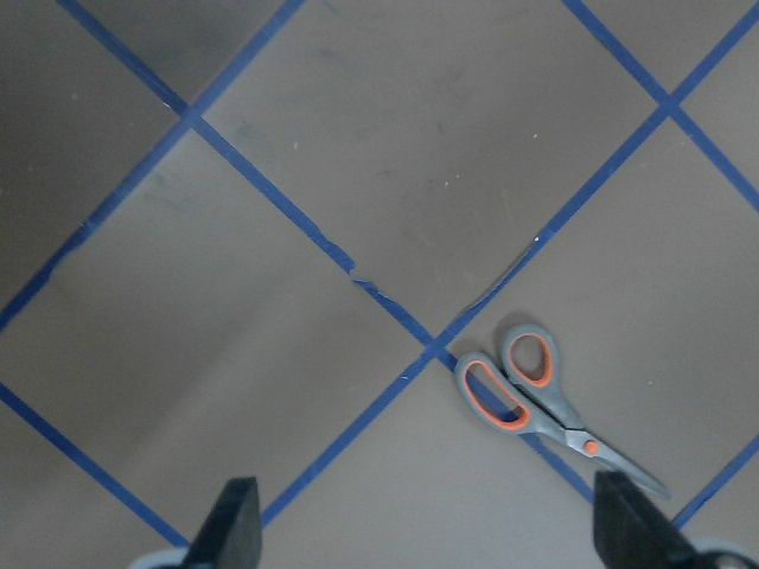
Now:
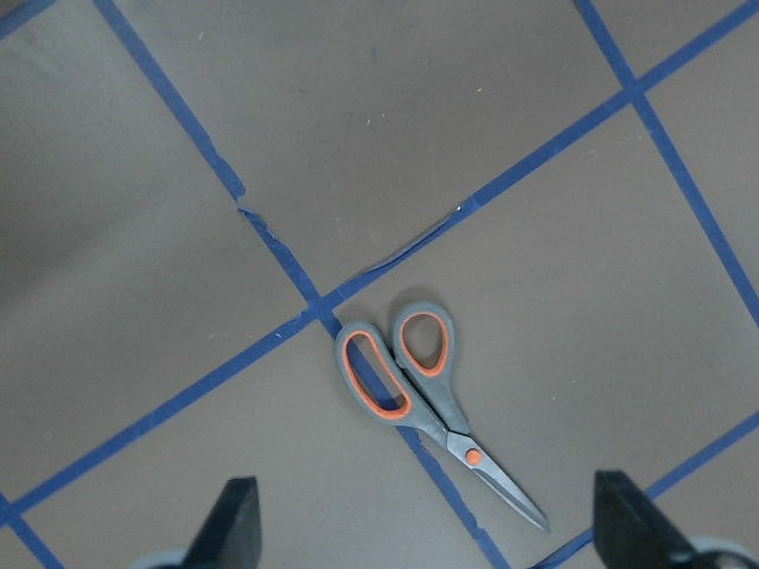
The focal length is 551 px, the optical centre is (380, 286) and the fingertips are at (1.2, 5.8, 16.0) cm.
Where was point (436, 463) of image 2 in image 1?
[559, 458]
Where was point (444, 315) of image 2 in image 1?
[542, 333]
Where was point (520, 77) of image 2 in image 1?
[567, 118]
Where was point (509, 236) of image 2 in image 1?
[585, 252]
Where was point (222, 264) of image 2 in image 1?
[347, 329]
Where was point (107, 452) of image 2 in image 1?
[284, 502]
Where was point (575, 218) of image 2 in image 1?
[640, 225]
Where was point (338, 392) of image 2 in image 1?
[465, 415]
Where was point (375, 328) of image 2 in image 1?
[486, 356]
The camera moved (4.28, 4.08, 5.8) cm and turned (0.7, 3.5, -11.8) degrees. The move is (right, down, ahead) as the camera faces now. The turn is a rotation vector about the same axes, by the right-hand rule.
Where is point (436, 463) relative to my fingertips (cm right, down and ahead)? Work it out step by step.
Same point in image 1: (559, 458)
Lens distortion: small
Without the rotation = (559, 458) rotated by (-0.7, -3.5, 11.8) degrees = (484, 492)
Parallax in x = 484 - 436 = 48 px
Pixels from centre = 484 - 380 = 104 px
Depth = (focal length * move right - pixels from centre * move ahead) / parallax = (551 * 4.28 - 104 * 5.8) / 48 = (2358.28 - 603.2) / 48 = 1755.08 / 48 = 36.6 cm
Right of the camera = (x - centre x) * depth / focal length = (436 - 380) * 36.6 / 551 = 3.7 cm
Down from the camera = (y - centre y) * depth / focal length = (463 - 286) * 36.6 / 551 = 11.8 cm
Offset = (right, down, depth) - fingertips = (3.7, 11.8, 36.6) - (1.2, 5.8, 16.0) = (2.5, 6.0, 20.6) cm
Between the fingers? no
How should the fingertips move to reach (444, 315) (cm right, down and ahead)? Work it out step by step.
Same point in image 1: (542, 333)
Lens distortion: small
Without the rotation = (542, 333) rotated by (-0.7, -3.5, 11.8) degrees = (493, 367)
Parallax in y = 367 - 315 = 52 px
Pixels from centre = 367 - 286 = 81 px
Depth = (focal length * move down - pixels from centre * move ahead) / parallax = (551 * 4.08 - 81 * 5.8) / 52 = (2248.08 - 469.8) / 52 = 1778.28 / 52 = 34.2 cm
Right of the camera = (x - centre x) * depth / focal length = (444 - 380) * 34.2 / 551 = 4.0 cm
Down from the camera = (y - centre y) * depth / focal length = (315 - 286) * 34.2 / 551 = 1.8 cm
Offset = (right, down, depth) - fingertips = (4.0, 1.8, 34.2) - (1.2, 5.8, 16.0) = (2.8, -4.0, 18.2) cm
Between the fingers? no
